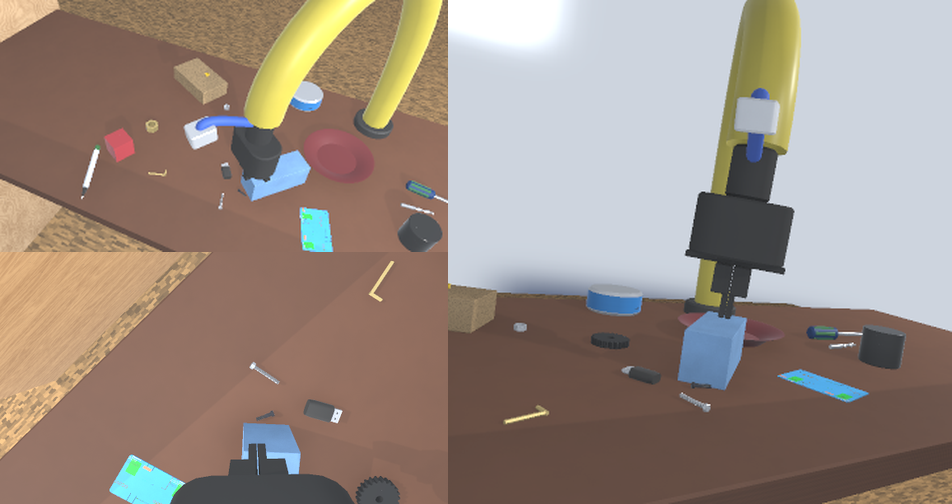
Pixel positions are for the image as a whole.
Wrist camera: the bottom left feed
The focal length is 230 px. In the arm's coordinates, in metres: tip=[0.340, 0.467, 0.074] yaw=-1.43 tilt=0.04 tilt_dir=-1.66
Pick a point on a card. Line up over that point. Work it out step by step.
Card: at (146, 486)
Where the gripper would land: (252, 411)
Offset right in the picture ≈ -0.124 m
Offset up in the picture ≈ -0.081 m
Picture right, in the arm's axes = (cos(yaw), sin(yaw)) = (cos(-1.43), sin(-1.43)) = (0.140, -0.990)
Picture up, in the arm's axes = (-sin(yaw), cos(yaw)) = (0.990, 0.140)
Move = offset right × picture right + offset up × picture up = -0.124 × (0.140, -0.990) + (-0.081) × (0.990, 0.140) = (-0.098, 0.111) m
New position = tip + move = (0.340, 0.467) + (-0.098, 0.111) = (0.242, 0.578) m
Distance to move = √((-0.098)² + 0.111²) = 0.148 m
Lined up before the move (within 0.02 m)? 0.148 ≥ 0.02, so no
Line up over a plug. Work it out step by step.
Plug: at (322, 411)
Where the gripper would land: (252, 411)
Offset right in the picture ≈ 0.069 m
Offset up in the picture ≈ 0.001 m
Picture right, in the arm's axes = (cos(yaw), sin(yaw)) = (cos(-1.43), sin(-1.43)) = (0.140, -0.990)
Picture up, in the arm's axes = (-sin(yaw), cos(yaw)) = (0.990, 0.140)
Move = offset right × picture right + offset up × picture up = 0.069 × (0.140, -0.990) + 0.001 × (0.990, 0.140) = (0.011, -0.068) m
New position = tip + move = (0.340, 0.467) + (0.011, -0.068) = (0.351, 0.399) m
Distance to move = √(0.011² + (-0.068)²) = 0.069 m
Lined up before the move (within 0.02 m)? 0.069 ≥ 0.02, so no
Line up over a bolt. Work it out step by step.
Bolt: at (265, 416)
Where the gripper would land: (252, 411)
Offset right in the picture ≈ 0.013 m
Offset up in the picture ≈ -0.003 m
Picture right, in the arm's axes = (cos(yaw), sin(yaw)) = (cos(-1.43), sin(-1.43)) = (0.140, -0.990)
Picture up, in the arm's axes = (-sin(yaw), cos(yaw)) = (0.990, 0.140)
Move = offset right × picture right + offset up × picture up = 0.013 × (0.140, -0.990) + (-0.003) × (0.990, 0.140) = (-0.001, -0.013) m
New position = tip + move = (0.340, 0.467) + (-0.001, -0.013) = (0.339, 0.454) m
Distance to move = √((-0.001)² + (-0.013)²) = 0.013 m
Lined up before the move (within 0.02 m)? 0.013 < 0.02, so yes
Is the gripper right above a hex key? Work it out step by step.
Hex key: at (379, 281)
Where the gripper would land: (252, 411)
Offset right in the picture ≈ 0.124 m
Offset up in the picture ≈ 0.126 m
Picture right, in the arm's axes = (cos(yaw), sin(yaw)) = (cos(-1.43), sin(-1.43)) = (0.140, -0.990)
Picture up, in the arm's axes = (-sin(yaw), cos(yaw)) = (0.990, 0.140)
Move = offset right × picture right + offset up × picture up = 0.124 × (0.140, -0.990) + 0.126 × (0.990, 0.140) = (0.142, -0.105) m
New position = tip + move = (0.340, 0.467) + (0.142, -0.105) = (0.482, 0.362) m
Distance to move = √(0.142² + (-0.105)²) = 0.177 m
Lined up (within 0.02 m)? 0.177 ≥ 0.02, so no
